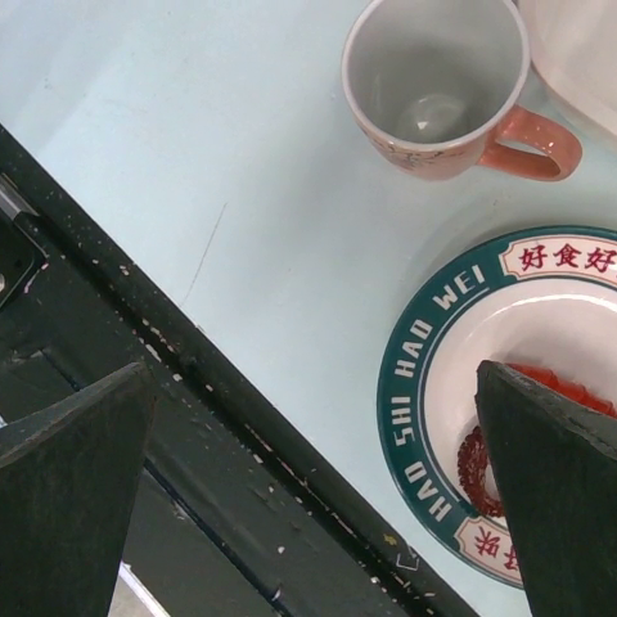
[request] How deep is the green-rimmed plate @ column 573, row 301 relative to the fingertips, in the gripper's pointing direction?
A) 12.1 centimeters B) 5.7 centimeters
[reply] A
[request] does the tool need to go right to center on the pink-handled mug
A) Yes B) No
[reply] A
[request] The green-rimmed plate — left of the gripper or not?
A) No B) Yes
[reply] A
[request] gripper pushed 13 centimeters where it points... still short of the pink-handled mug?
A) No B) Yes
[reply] B
